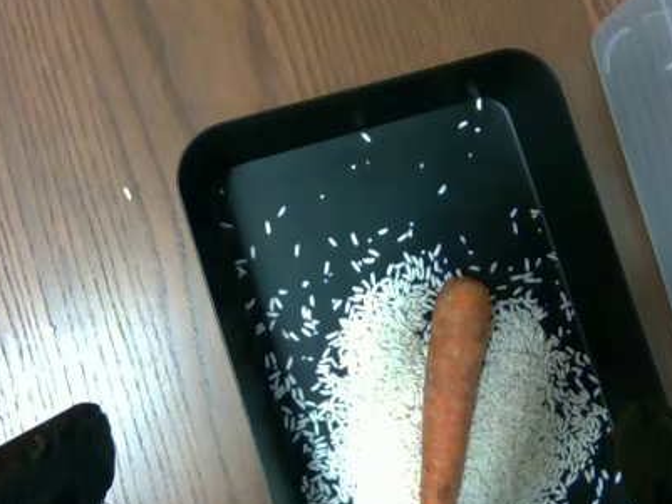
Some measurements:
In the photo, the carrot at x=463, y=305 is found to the right of the gripper.
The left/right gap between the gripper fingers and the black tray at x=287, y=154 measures thirty-eight millimetres to the left.
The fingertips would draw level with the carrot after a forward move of one hundred forty-eight millimetres.
